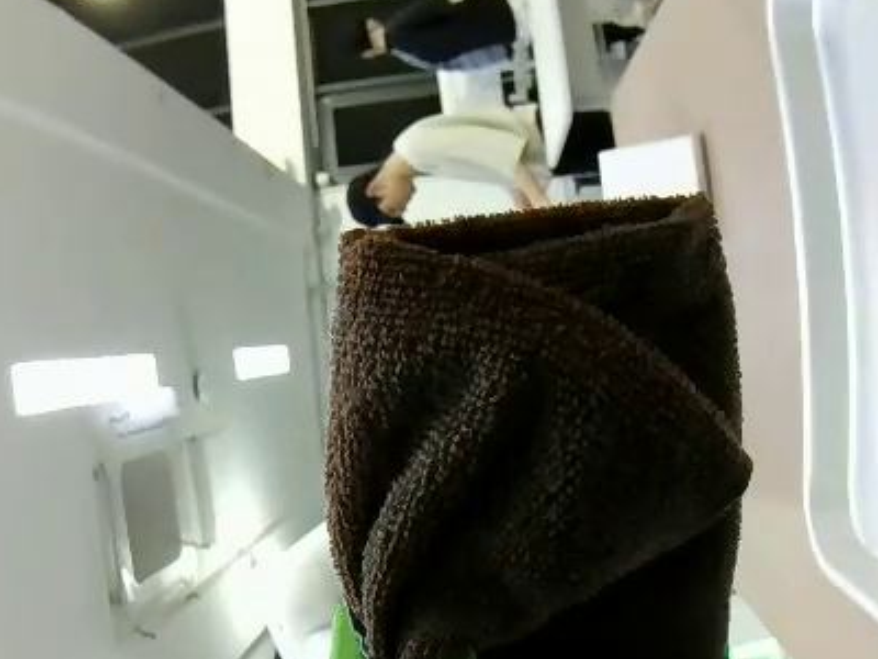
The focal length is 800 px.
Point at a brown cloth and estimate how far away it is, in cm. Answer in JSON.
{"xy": [536, 479], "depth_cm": 12.4}
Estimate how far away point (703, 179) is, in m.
0.68
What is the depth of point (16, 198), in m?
2.51
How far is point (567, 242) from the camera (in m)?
0.13
